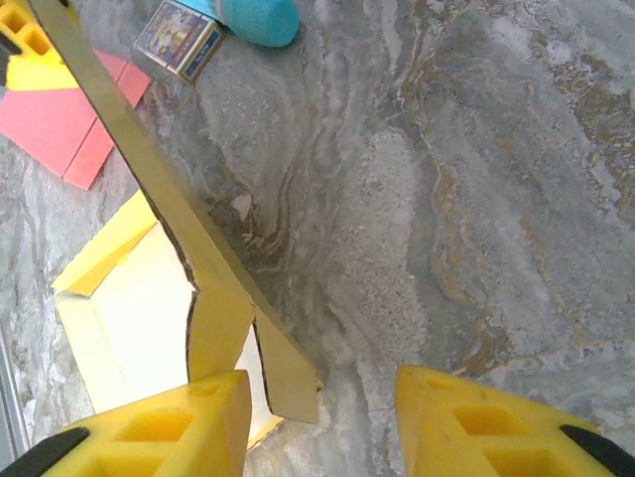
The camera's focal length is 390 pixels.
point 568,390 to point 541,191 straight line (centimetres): 10.6
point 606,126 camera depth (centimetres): 21.2
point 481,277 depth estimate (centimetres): 22.1
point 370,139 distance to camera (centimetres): 27.3
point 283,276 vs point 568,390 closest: point 568,390
